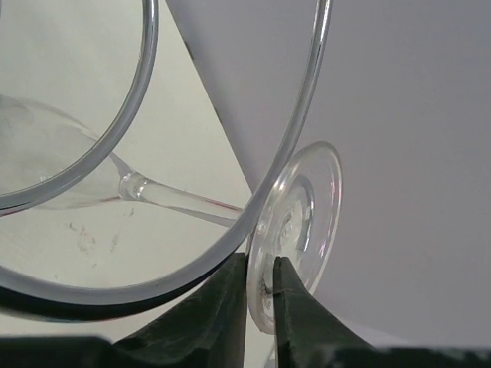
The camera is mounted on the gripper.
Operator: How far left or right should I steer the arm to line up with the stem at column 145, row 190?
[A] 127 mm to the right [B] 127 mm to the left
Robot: B
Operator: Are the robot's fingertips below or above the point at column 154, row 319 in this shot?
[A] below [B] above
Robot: B
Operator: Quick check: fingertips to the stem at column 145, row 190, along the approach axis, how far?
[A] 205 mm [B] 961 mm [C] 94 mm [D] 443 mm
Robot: A
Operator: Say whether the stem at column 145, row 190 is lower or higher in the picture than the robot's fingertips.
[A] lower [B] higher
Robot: B
